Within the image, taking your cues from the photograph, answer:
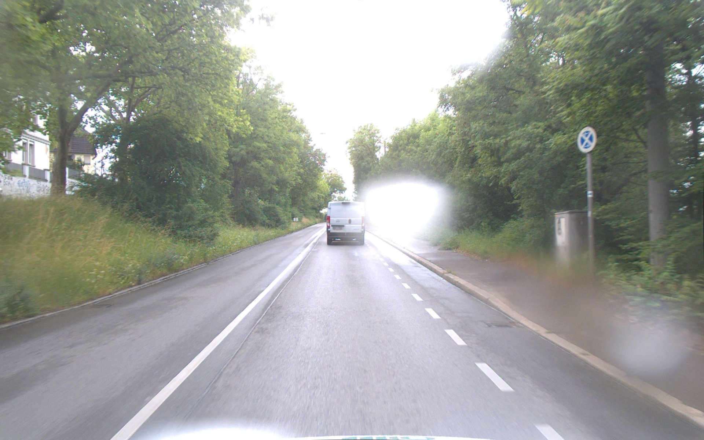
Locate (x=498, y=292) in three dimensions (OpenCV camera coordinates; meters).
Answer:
(2.79, 1.43, 11.74)

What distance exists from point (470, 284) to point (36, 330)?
848 centimetres

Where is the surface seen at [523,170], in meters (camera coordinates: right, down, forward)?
(4.23, -1.12, 15.15)

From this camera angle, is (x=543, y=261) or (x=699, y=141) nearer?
(x=699, y=141)

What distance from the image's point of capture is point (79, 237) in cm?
1643

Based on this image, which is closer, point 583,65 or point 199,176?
point 583,65

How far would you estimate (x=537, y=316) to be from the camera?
9.47m

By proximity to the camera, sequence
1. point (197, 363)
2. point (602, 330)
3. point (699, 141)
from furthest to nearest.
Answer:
1. point (699, 141)
2. point (602, 330)
3. point (197, 363)

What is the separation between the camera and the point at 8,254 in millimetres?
12356

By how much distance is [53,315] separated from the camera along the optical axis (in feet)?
33.0

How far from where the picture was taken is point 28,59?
9.64 meters

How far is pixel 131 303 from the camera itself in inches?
457

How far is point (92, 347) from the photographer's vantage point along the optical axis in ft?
24.5

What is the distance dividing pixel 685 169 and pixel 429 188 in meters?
24.9

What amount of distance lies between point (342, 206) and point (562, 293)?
65.0 ft

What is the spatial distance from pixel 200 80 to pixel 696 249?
63.7ft

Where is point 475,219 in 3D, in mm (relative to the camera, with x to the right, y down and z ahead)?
(5244, 116, 26401)

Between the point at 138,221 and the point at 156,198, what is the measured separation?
123 centimetres

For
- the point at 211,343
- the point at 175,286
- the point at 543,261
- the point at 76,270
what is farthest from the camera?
the point at 543,261

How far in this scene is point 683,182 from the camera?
976 cm

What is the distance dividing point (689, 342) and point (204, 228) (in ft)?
65.7

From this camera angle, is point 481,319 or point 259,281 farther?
point 259,281

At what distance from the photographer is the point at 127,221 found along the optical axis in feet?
76.7
